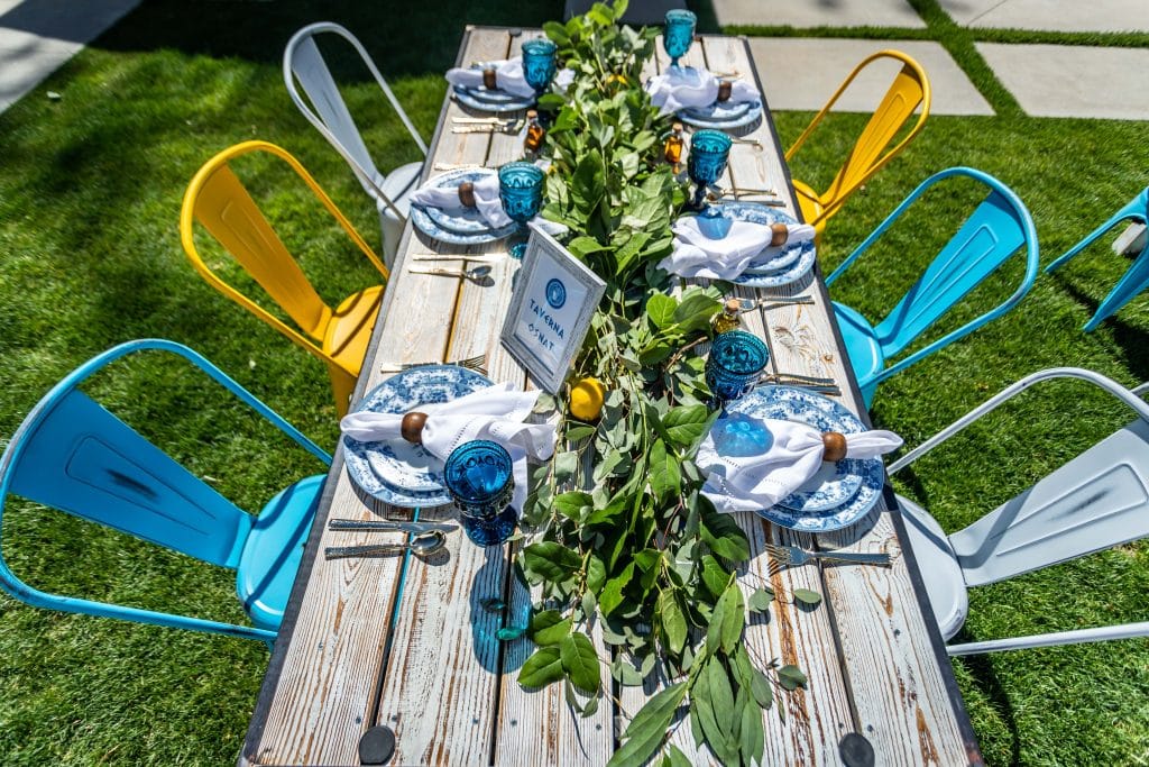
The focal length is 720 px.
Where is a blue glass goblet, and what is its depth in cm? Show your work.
Location: (483, 490)
Endpoints: (474, 440), (493, 545)
Size in pixels = √((493 - 474)² + (545 - 440)²) = 107 px
Actual size ≈ 13.2 cm
Distance from the camera = focal length · actual size / size in pixels = 720 · 13.2 / 107 = 88.8 cm
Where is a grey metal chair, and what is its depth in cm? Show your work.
Location: (346, 128)
Endpoints: (297, 32), (394, 258)
Size in pixels = √((394 - 297)² + (258 - 32)²) = 246 px
Actual size ≈ 60.1 cm
Distance from the camera = focal length · actual size / size in pixels = 720 · 60.1 / 246 = 175.9 cm
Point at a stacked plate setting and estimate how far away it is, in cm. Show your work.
Location: (830, 481)
Endpoints: (757, 389), (856, 520)
Size in pixels = √((856 - 757)² + (520 - 389)²) = 164 px
Actual size ≈ 22.3 cm
Distance from the camera = focal length · actual size / size in pixels = 720 · 22.3 / 164 = 97.9 cm
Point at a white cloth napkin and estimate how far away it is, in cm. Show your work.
Location: (468, 427)
Endpoints: (339, 422), (553, 434)
Size in pixels = √((553 - 339)² + (434 - 422)²) = 214 px
Actual size ≈ 29.3 cm
Distance from the camera = focal length · actual size / size in pixels = 720 · 29.3 / 214 = 98.6 cm
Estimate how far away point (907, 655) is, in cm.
86.4
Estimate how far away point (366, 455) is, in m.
1.00
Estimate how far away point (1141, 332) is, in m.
2.04
